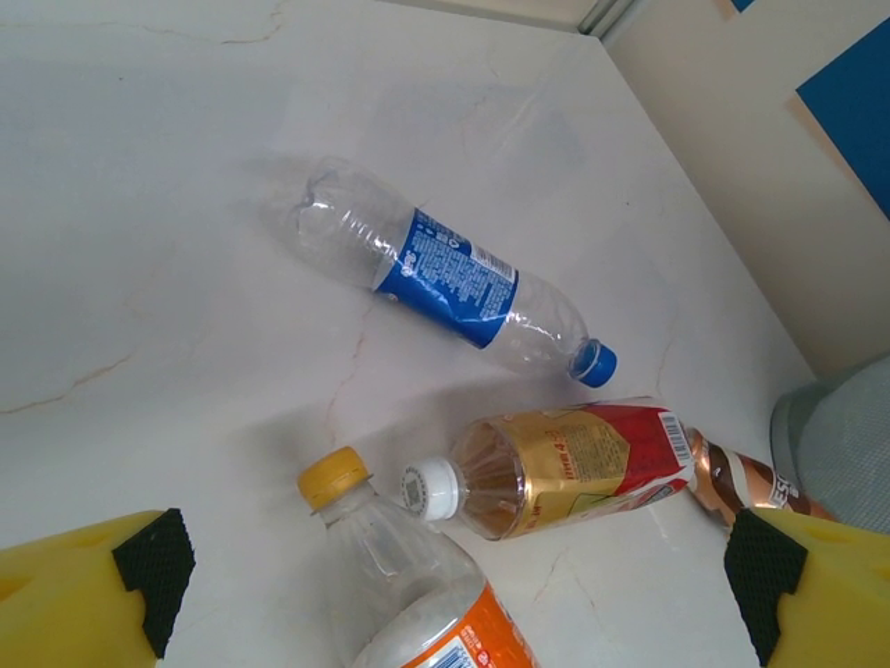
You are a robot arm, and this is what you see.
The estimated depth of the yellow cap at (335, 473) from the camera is 238 millimetres.
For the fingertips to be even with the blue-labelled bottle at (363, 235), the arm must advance 233 millimetres.
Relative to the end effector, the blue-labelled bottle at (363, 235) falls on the left.
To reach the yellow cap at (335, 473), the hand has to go left.
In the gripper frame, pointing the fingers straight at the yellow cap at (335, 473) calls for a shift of 50 millimetres left and 86 millimetres down.
